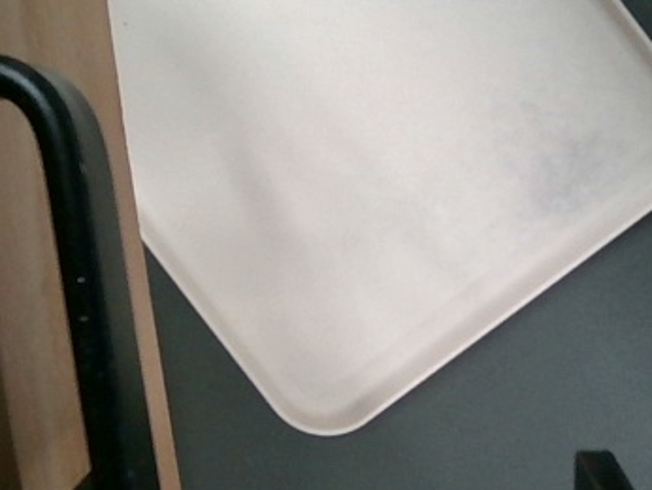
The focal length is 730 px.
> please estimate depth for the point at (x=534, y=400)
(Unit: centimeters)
37.9cm.
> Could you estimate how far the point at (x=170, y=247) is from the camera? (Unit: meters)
0.398m.
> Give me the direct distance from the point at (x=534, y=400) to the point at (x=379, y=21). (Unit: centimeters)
21.5cm.
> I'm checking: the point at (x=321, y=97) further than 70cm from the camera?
No.
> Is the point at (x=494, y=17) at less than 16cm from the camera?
No.
